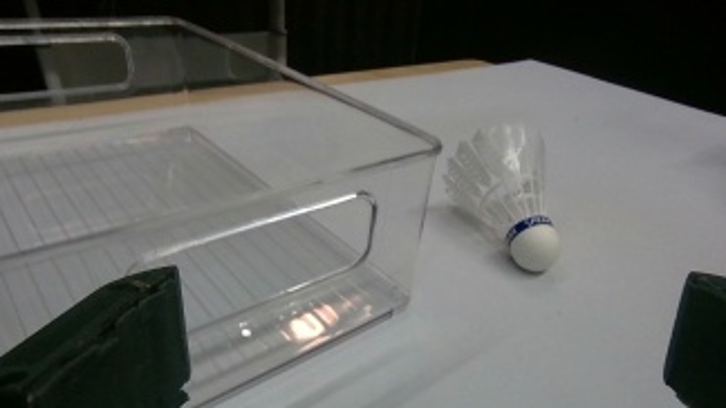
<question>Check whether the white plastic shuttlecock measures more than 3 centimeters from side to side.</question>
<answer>Yep.</answer>
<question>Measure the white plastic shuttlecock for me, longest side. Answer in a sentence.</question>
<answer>I'd guess 7.2 centimeters.</answer>
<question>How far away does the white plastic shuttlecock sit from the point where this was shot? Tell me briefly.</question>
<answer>Roughly 27.0 centimeters.</answer>
